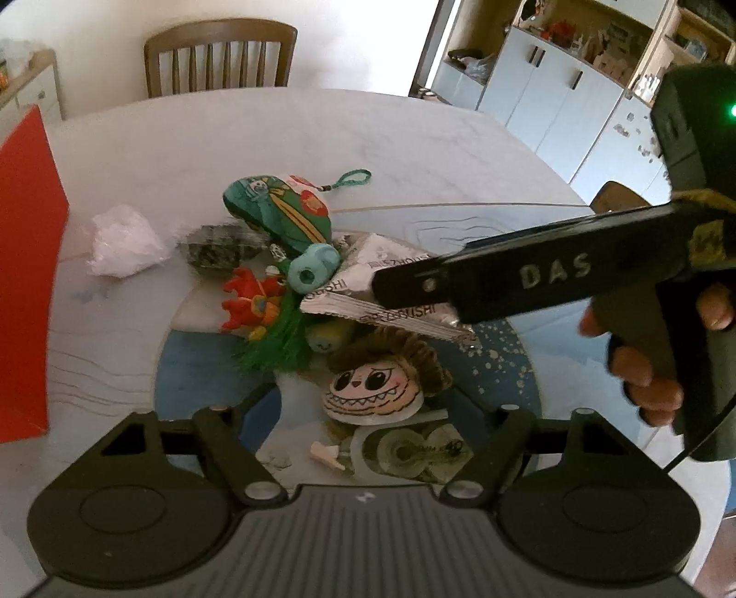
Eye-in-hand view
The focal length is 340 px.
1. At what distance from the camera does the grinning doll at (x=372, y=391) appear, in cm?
around 15.1 cm
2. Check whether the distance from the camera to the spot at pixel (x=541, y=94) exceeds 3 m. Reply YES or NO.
NO
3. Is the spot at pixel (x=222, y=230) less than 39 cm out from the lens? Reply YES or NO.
YES
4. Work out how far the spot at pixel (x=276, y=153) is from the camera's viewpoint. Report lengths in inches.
around 12.1 in
